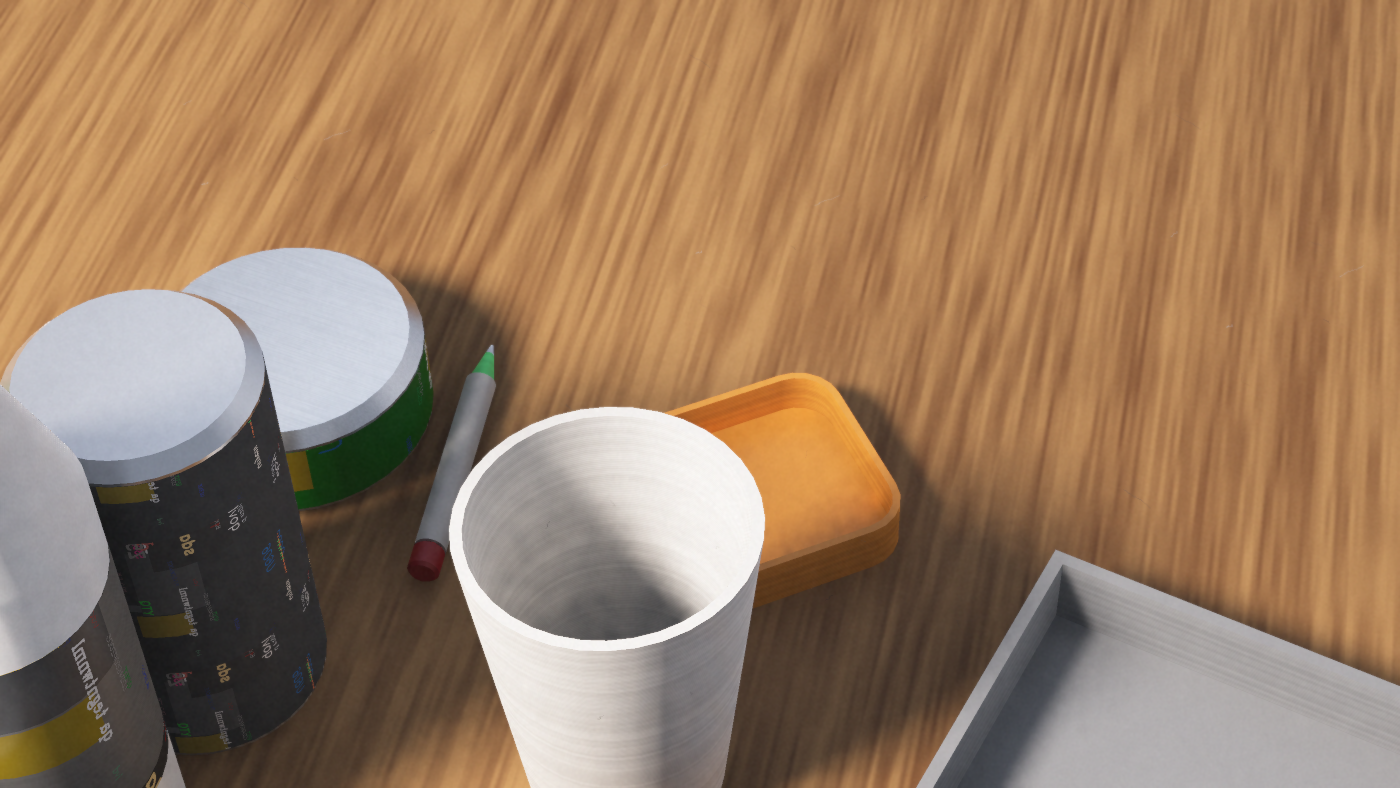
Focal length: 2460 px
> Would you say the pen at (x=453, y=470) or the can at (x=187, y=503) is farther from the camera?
Of the pen at (x=453, y=470) and the can at (x=187, y=503), the one with the larger depth is the pen.
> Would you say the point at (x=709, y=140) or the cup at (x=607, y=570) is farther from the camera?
Of the point at (x=709, y=140) and the cup at (x=607, y=570), the one with the larger depth is the point at (x=709, y=140).
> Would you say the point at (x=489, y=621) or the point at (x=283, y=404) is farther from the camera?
Of the point at (x=489, y=621) and the point at (x=283, y=404), the one with the larger depth is the point at (x=283, y=404).
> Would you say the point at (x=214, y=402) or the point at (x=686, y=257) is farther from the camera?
Of the point at (x=214, y=402) and the point at (x=686, y=257), the one with the larger depth is the point at (x=686, y=257).
